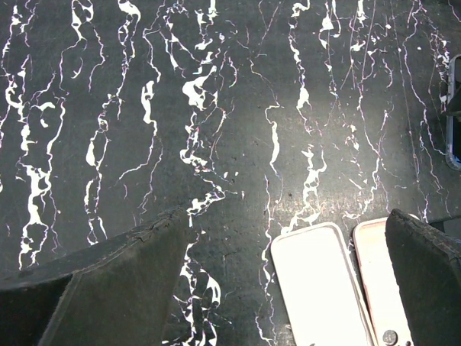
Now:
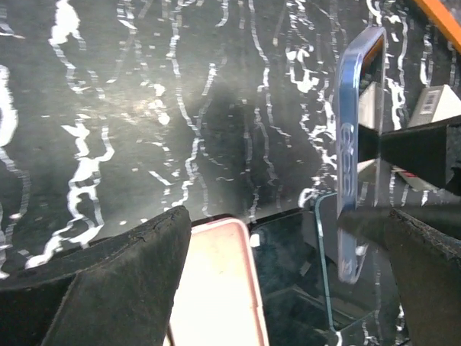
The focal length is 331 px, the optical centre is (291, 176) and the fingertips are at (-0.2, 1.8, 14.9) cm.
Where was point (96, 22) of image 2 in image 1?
[317, 95]
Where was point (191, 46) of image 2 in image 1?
[370, 101]
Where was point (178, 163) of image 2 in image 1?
[366, 174]
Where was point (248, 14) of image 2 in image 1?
[407, 76]
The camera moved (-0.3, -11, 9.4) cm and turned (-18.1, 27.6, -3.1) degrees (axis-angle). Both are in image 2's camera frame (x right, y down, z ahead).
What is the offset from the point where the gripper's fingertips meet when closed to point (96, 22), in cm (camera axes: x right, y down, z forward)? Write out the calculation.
In image 1: (317, 95)
Lens distortion: small
Corrected for the turn = (317, 95) rotated by (18.1, -27.6, 3.1) degrees = (148, -48)
Parallax in y = -48 − 22 = -70 px
Pixels from centre = -48 − 176 = -224 px
Depth = (focal length × move down − pixels from centre × move ahead) ÷ parallax = (331 × (-11) − (-224) × 9.4) ÷ (-70) = (-3641 − (-2105.6)) ÷ (-70) = -1535.4 ÷ (-70) = 21.9 cm
Right of the camera ≈ -13.1 cm
Down from the camera ≈ -10.3 cm
From the fingertips = (right, down, depth) − fingertips = (-13.1, -10.3, 21.9) − (-0.2, 1.8, 14.9) = (-12.9, -12.1, 7.0) cm
Between the fingers? no
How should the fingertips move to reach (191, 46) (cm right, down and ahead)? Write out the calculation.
In image 1: (370, 101)
Lens distortion: small
Corrected for the turn = (370, 101) rotated by (18.1, -27.6, 3.1) degrees = (213, -23)
Parallax in y = -23 − 46 = -69 px
Pixels from centre = -23 − 176 = -199 px
Depth = (focal length × move down − pixels from centre × move ahead) ÷ parallax = (331 × (-11) − (-199) × 9.4) ÷ (-69) = (-3641 − (-1870.6)) ÷ (-69) = -1770.4 ÷ (-69) = 25.7 cm
Right of the camera = (x − centre x) × depth ÷ focal length = (191 − 291) × 25.7 ÷ 331 = -7.8 cm
Down from the camera = (y − centre y) × depth ÷ focal length = (46 − 176) × 25.7 ÷ 331 = -10.1 cm
From the fingertips = (right, down, depth) − fingertips = (-7.8, -10.1, 25.7) − (-0.2, 1.8, 14.9) = (-7.6, -11.9, 10.8) cm
Between the fingers? no
